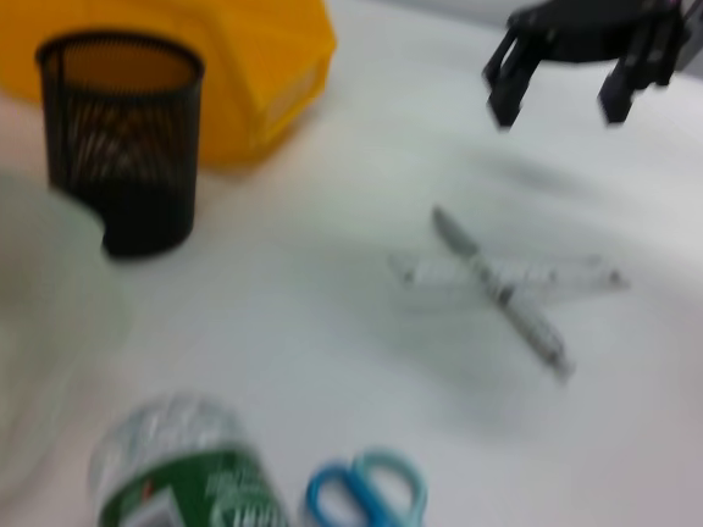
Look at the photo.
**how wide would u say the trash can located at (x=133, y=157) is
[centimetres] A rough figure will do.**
To grasp the trash can located at (x=133, y=157), the gripper must open about 8cm.

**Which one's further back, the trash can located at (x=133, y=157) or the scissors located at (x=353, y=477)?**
When the trash can located at (x=133, y=157) and the scissors located at (x=353, y=477) are compared by camera distance, the farther is the trash can.

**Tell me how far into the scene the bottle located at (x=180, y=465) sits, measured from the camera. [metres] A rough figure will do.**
Seen from the camera, the bottle located at (x=180, y=465) lies at a depth of 0.22m.

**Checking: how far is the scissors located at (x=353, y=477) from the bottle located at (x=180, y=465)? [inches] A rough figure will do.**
The Euclidean distance from the scissors located at (x=353, y=477) to the bottle located at (x=180, y=465) measures 4in.

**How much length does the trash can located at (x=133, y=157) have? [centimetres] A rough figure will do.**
Lengthwise, the trash can located at (x=133, y=157) comes in at around 12cm.

